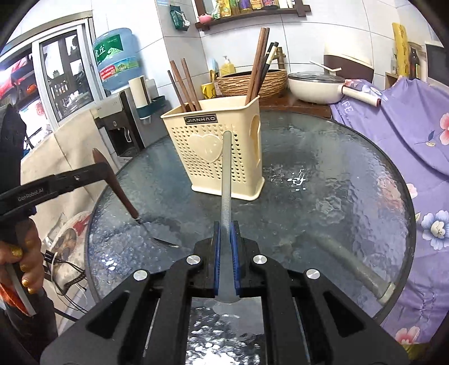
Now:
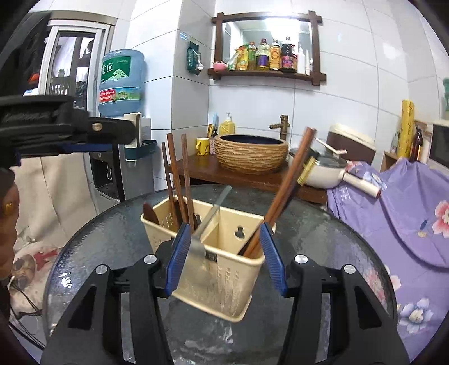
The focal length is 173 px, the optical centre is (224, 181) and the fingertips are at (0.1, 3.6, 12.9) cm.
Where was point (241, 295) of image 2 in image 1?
[246, 160]
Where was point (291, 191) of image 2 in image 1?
[260, 73]
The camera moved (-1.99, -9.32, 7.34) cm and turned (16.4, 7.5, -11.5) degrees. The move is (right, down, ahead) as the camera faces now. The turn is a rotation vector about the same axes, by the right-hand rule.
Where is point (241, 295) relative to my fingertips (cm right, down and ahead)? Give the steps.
In image 1: (246, 160)
Lens distortion: too large to triangulate
Estimated depth ≈ 16.1 cm
Right of the camera ≈ 1.9 cm
Down from the camera ≈ 12.6 cm
Offset = (right, down, depth) - fingertips = (1.9, 12.6, 16.1) - (0.1, 3.6, 12.9) = (1.8, 9.0, 3.2) cm
Between the fingers? no
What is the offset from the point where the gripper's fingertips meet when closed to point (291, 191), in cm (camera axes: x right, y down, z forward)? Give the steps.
In image 1: (260, 73)
Lens distortion: too large to triangulate
Estimated depth ≈ 16.7 cm
Right of the camera ≈ 6.8 cm
Down from the camera ≈ 1.1 cm
Offset = (right, down, depth) - fingertips = (6.8, 1.1, 16.7) - (0.1, 3.6, 12.9) = (6.7, -2.5, 3.8) cm
Between the fingers? no
